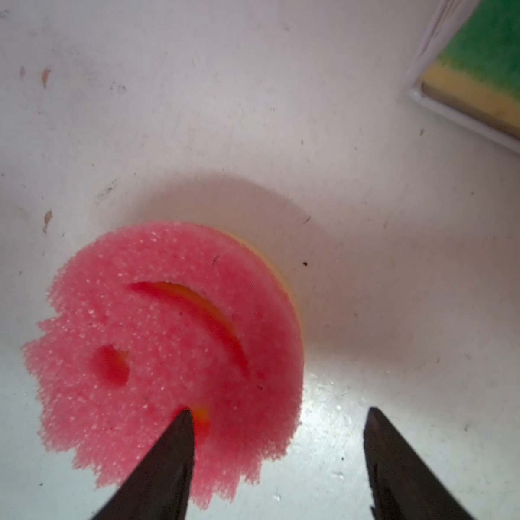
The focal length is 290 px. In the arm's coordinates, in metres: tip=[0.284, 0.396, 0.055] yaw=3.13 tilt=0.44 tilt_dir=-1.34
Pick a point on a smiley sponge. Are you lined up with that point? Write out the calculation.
Smiley sponge: at (167, 351)
Where the gripper would land: (288, 370)
Gap right in the image ≈ -0.039 m
Gap up in the image ≈ 0.021 m
Image right, in the arm's axes = (cos(yaw), sin(yaw)) = (cos(3.13), sin(3.13)) = (-1.000, 0.012)
Image up, in the arm's axes = (-sin(yaw), cos(yaw)) = (-0.012, -1.000)
Move = gap right × image right + gap up × image up = -0.039 × (-1.000, 0.012) + 0.021 × (-0.012, -1.000) = (0.039, -0.021) m
New position = tip + move = (0.284, 0.396) + (0.039, -0.021) = (0.323, 0.375) m
Distance to move = √(0.039² + (-0.021)²) = 0.044 m
Lined up (within 0.02 m)? 0.044 ≥ 0.02, so no
